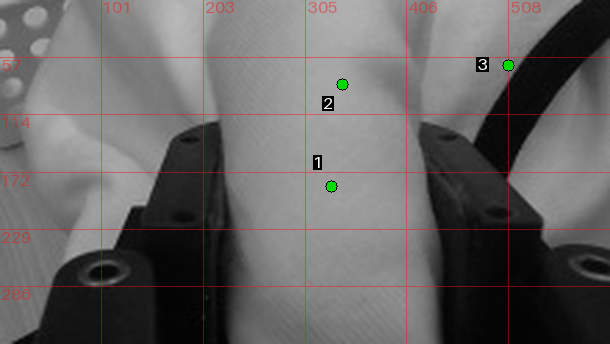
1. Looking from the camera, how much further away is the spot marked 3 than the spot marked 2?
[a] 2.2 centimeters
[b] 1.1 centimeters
[a] 2.2 centimeters
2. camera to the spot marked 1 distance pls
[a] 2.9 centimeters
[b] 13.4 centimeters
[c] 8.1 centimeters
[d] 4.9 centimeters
[c] 8.1 centimeters
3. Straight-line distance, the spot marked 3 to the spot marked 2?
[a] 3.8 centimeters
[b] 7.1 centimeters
[a] 3.8 centimeters
